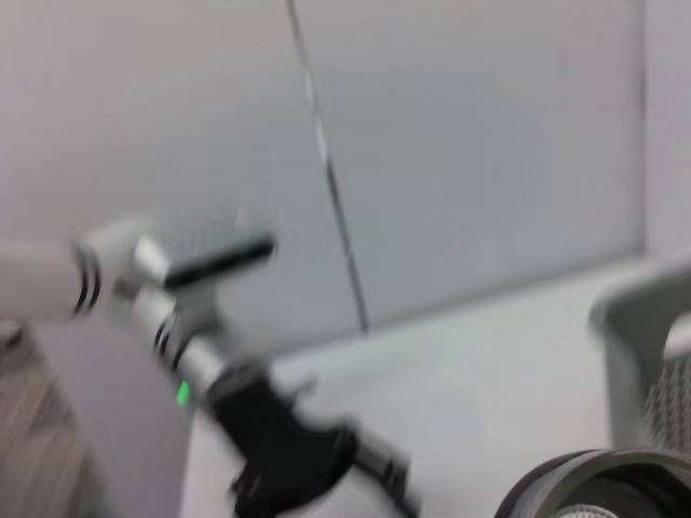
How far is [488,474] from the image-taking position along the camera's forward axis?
1.905 feet

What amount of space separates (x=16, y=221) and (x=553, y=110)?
0.633 meters

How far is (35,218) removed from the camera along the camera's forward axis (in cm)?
75.5

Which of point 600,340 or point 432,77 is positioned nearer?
point 600,340

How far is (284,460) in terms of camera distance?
0.435m

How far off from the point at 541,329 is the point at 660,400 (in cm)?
26.3

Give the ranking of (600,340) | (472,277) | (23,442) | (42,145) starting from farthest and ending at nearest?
1. (23,442)
2. (472,277)
3. (42,145)
4. (600,340)

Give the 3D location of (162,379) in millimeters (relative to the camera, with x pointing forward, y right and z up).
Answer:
(860, -248, -153)

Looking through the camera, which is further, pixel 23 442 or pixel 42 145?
pixel 23 442

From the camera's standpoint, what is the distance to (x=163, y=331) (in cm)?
47.4

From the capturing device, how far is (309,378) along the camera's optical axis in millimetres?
769

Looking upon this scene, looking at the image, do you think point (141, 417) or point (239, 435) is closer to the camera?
point (239, 435)

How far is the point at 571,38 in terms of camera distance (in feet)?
2.432

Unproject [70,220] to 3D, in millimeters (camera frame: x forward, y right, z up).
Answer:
(762, -325, 48)

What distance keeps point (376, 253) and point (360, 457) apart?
15.78 inches

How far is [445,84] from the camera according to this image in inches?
29.60

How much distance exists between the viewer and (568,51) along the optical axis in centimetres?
74.7

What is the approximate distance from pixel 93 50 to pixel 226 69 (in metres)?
0.137

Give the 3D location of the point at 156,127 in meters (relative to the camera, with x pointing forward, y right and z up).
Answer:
(0.736, -0.219, 0.151)

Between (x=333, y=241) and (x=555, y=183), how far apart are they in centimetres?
28.5

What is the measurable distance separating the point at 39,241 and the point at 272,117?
317 mm

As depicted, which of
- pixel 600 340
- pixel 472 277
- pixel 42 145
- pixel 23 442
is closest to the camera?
pixel 600 340

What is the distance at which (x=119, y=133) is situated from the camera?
73.4 centimetres
